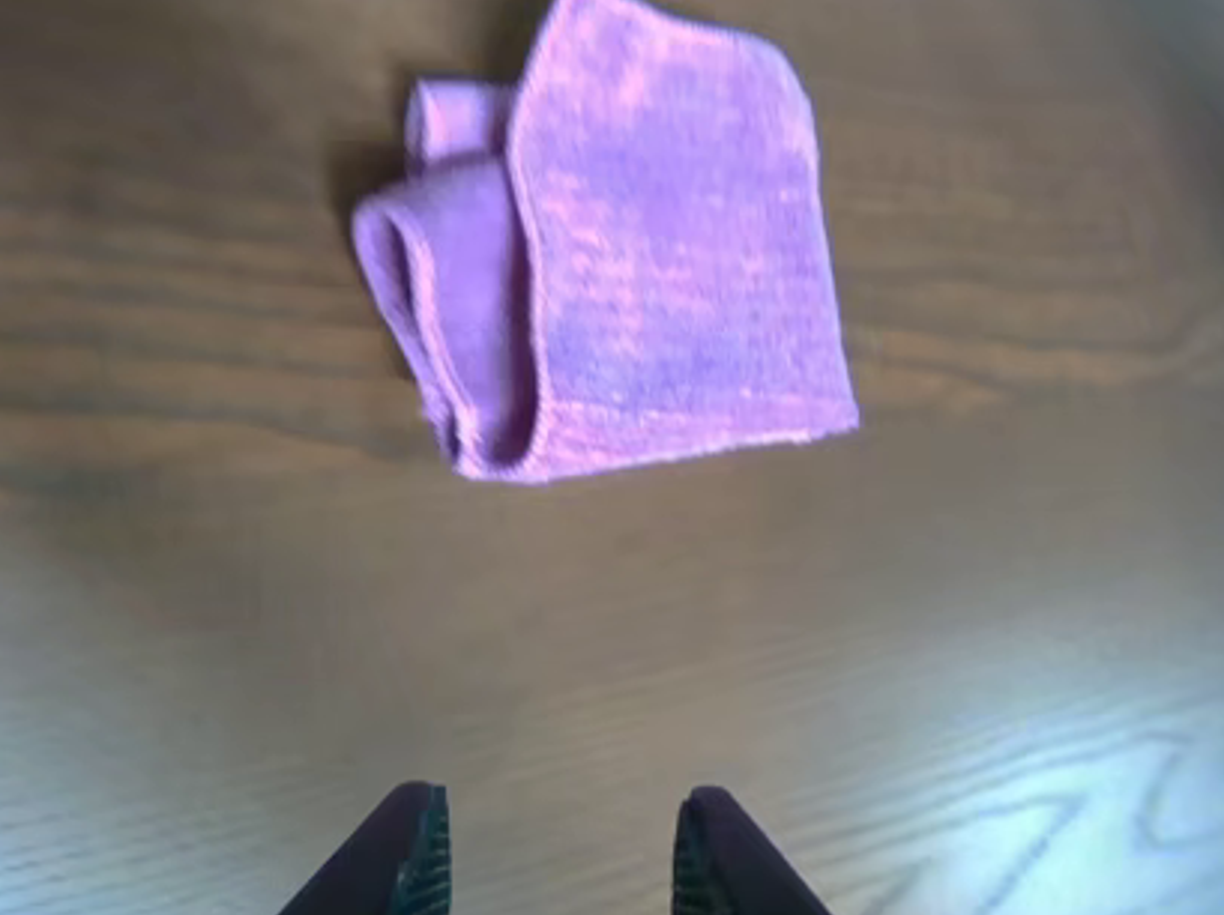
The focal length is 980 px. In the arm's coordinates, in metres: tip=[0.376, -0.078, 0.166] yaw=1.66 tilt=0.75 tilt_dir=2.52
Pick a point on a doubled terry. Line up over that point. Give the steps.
Doubled terry: pixel (591, 249)
Spot straight below the gripper: (191, 670)
Offset right in the picture ≈ 0.089 m
Offset up in the picture ≈ 0.111 m
Picture right, in the arm's axes = (cos(yaw), sin(yaw)) = (cos(1.66), sin(1.66)) = (-0.089, 0.996)
Picture up, in the arm's axes = (-sin(yaw), cos(yaw)) = (-0.996, -0.089)
Move = offset right × picture right + offset up × picture up = 0.089 × (-0.089, 0.996) + 0.111 × (-0.996, -0.089) = (-0.118, 0.079) m
Goal = tip + move = (0.376, -0.078) + (-0.118, 0.079) = (0.258, 0.001) m
Distance to move = √((-0.118)² + 0.079²) = 0.142 m
Lined up to begin with (within 0.02 m)? 0.142 ≥ 0.02, so no
